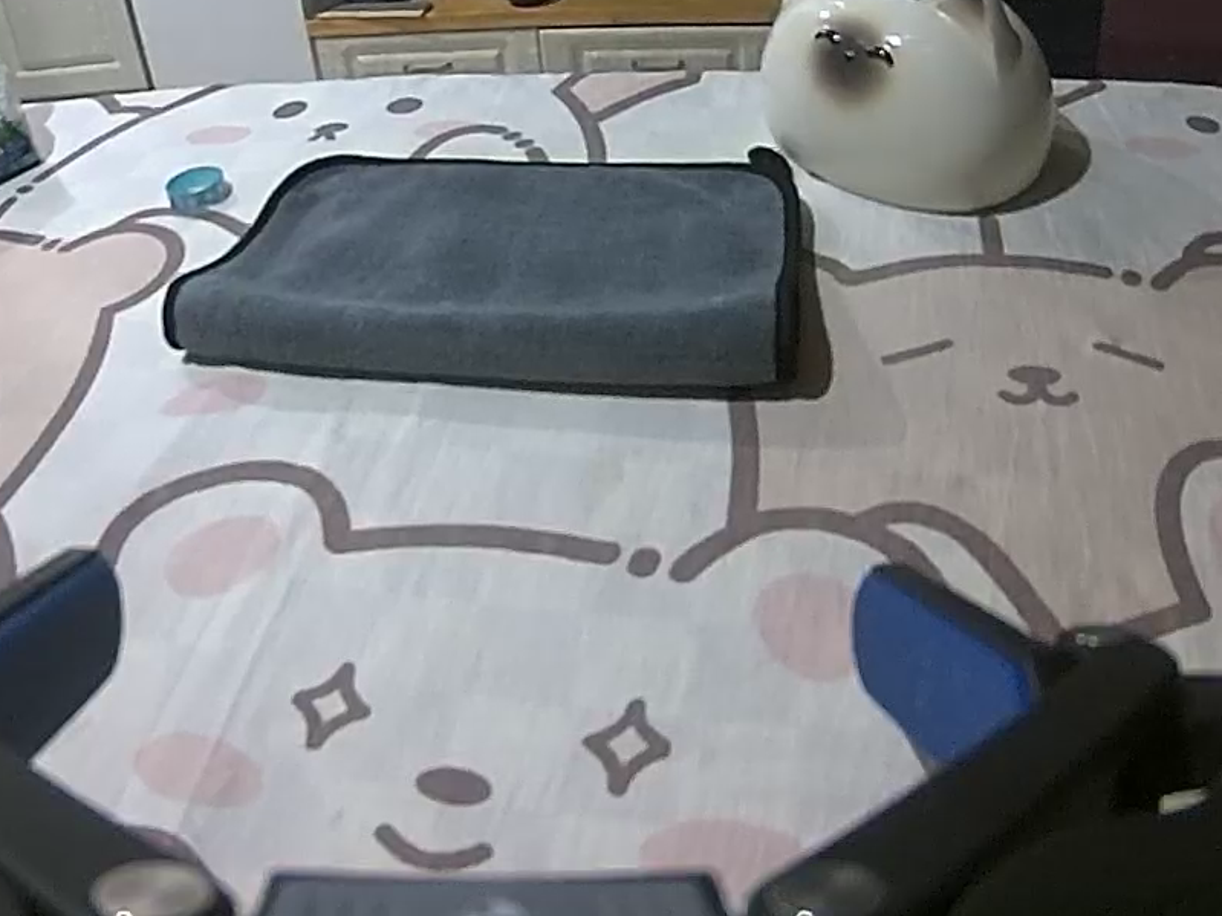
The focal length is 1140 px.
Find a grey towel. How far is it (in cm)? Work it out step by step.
Pixel: (470, 271)
Edge pixels: (196, 272), (800, 272)
Apparent size = 800 - 196 = 604 px
Actual size ~ 29.9 cm
Depth = focal length * actual size / apparent size = 1140 * 29.9 / 604 = 56.4 cm
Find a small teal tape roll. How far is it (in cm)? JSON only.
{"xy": [198, 188], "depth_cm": 69.4}
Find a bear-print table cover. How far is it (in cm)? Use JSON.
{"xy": [1218, 396], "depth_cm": 42.8}
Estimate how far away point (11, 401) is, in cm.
54.5
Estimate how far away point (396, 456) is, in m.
0.478
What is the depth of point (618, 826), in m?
0.323
